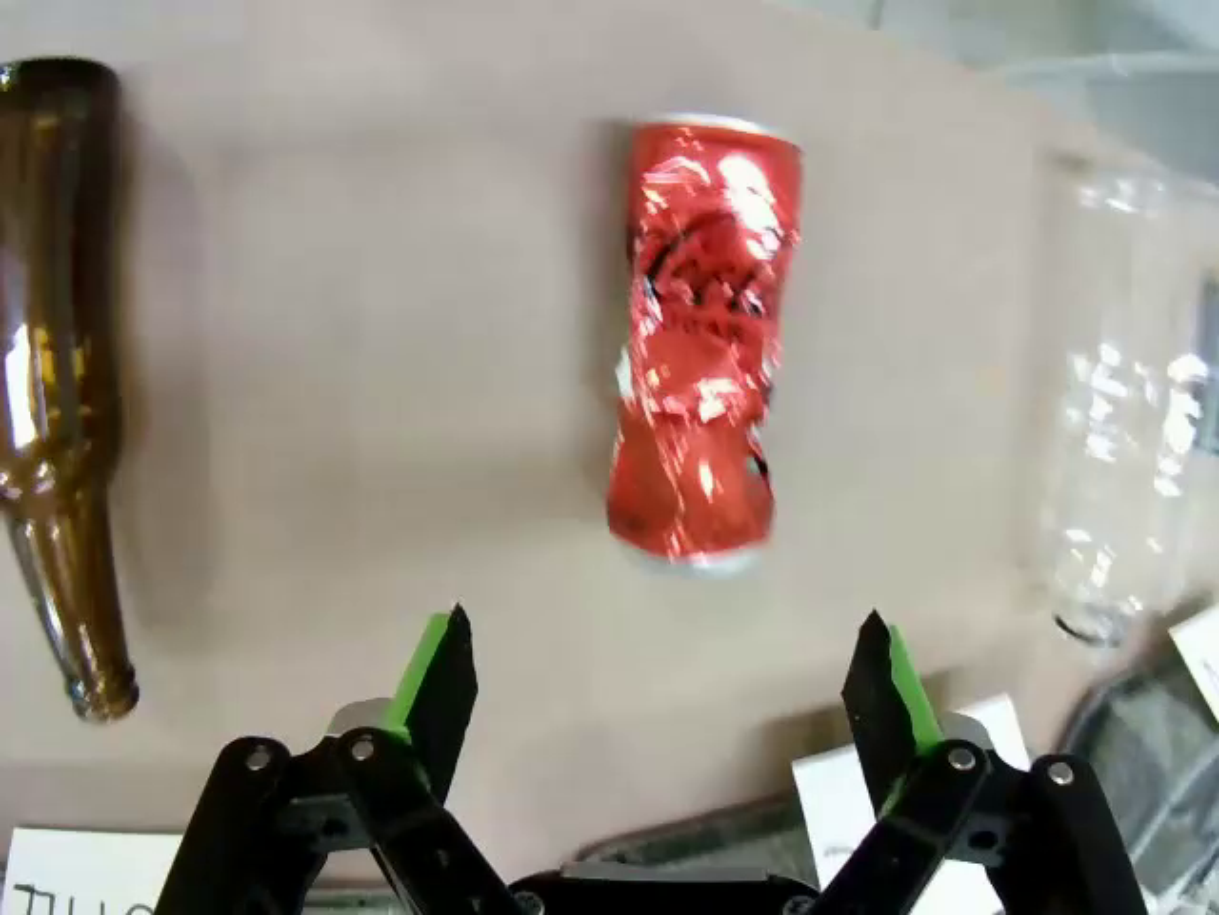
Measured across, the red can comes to 4.2 cm.
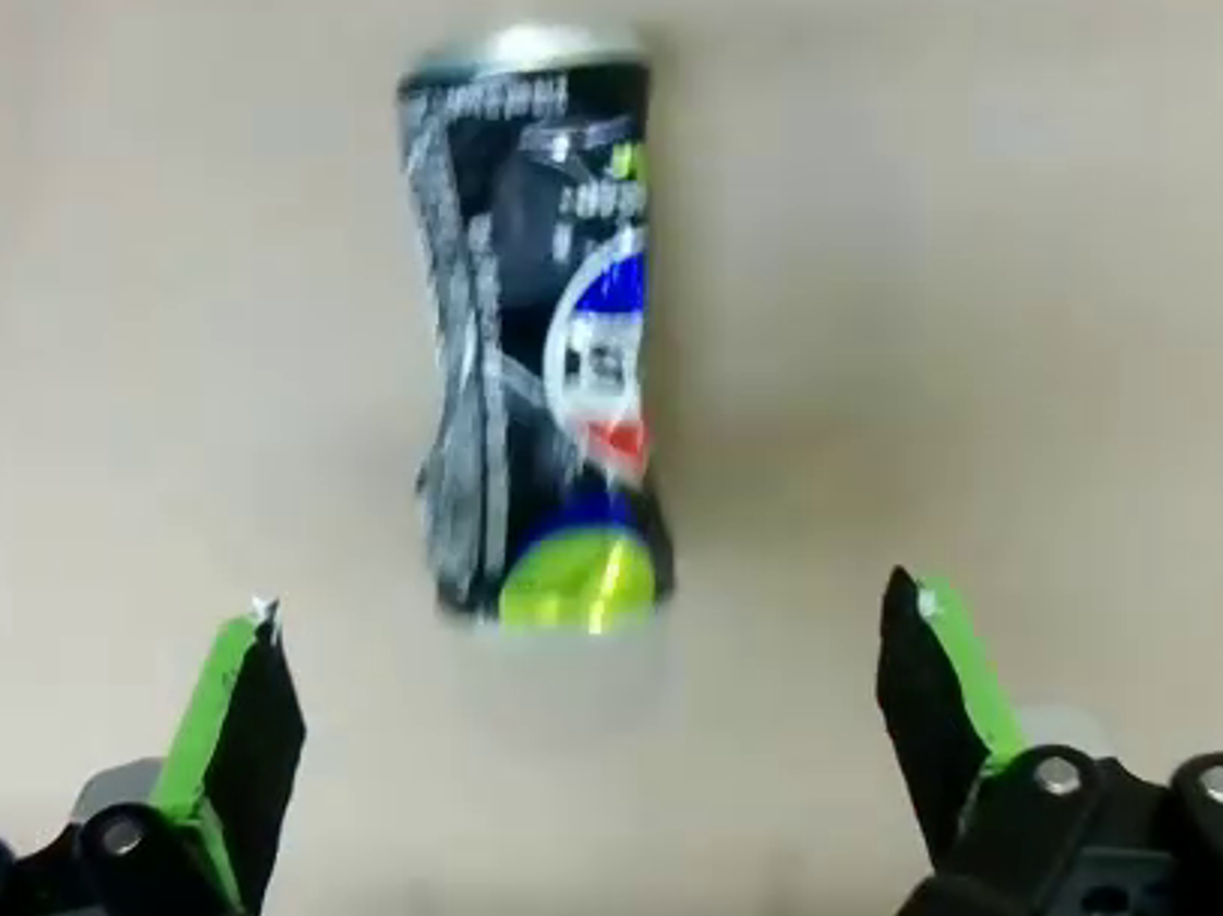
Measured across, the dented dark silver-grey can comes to 3.9 cm.
